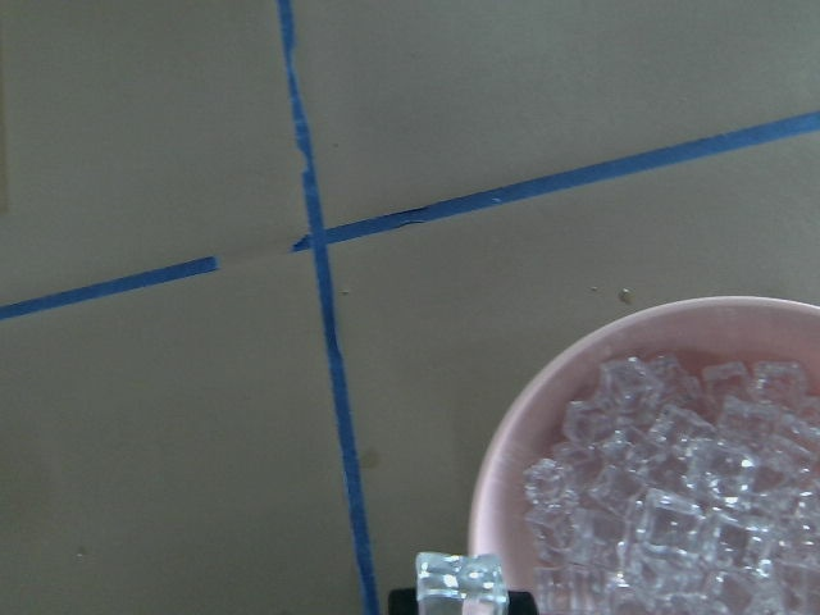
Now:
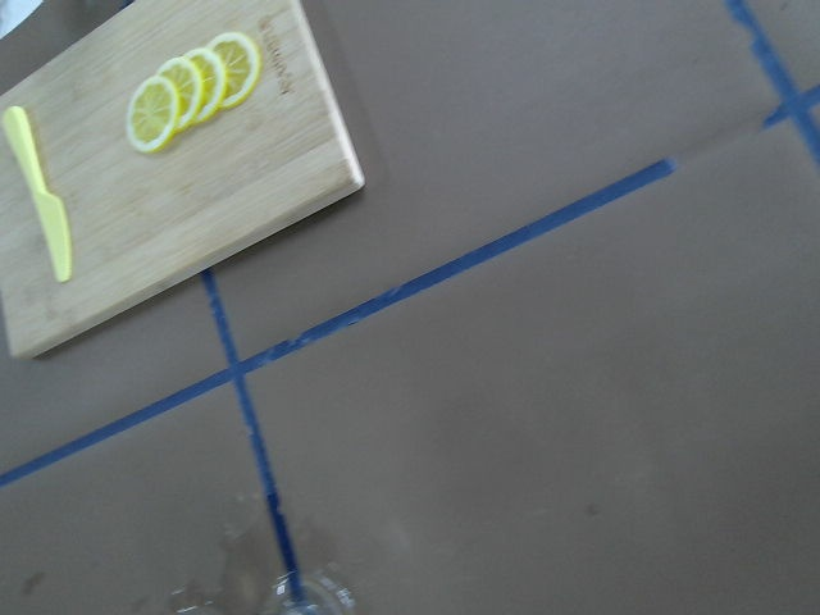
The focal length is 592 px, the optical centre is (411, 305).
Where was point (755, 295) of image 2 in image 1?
[241, 398]
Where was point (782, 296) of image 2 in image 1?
[259, 405]
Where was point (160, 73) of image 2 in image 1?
out of view
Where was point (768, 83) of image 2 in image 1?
[304, 212]
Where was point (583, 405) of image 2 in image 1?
[94, 459]
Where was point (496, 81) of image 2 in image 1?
[111, 142]
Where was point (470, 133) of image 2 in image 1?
[78, 186]
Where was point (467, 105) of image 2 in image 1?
[83, 158]
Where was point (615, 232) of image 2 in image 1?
[159, 312]
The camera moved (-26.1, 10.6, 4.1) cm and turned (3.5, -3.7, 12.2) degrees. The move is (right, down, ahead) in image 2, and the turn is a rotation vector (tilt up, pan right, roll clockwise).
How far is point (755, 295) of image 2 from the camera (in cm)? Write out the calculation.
In image 1: (241, 398)
Lens distortion: small
Without the rotation = (241, 398) rotated by (-3.5, 3.7, -12.2) degrees = (307, 463)
Parallax in x = 307 - 755 = -448 px
Pixels from centre = 307 - 411 = -104 px
Depth = (focal length × move right - pixels from centre × move ahead) / parallax = (592 × (-26.1) - (-104) × 4.1) / (-448) = (-15451.2 - (-426.4)) / (-448) = -15024.8 / (-448) = 33.5 cm
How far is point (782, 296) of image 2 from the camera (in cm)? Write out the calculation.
In image 1: (259, 405)
Lens distortion: small
Without the rotation = (259, 405) rotated by (-3.5, 3.7, -12.2) degrees = (325, 467)
Parallax in x = 325 - 782 = -457 px
Pixels from centre = 325 - 411 = -86 px
Depth = (focal length × move right - pixels from centre × move ahead) / parallax = (592 × (-26.1) - (-86) × 4.1) / (-457) = (-15451.2 - (-352.6)) / (-457) = -15098.6 / (-457) = 33.0 cm
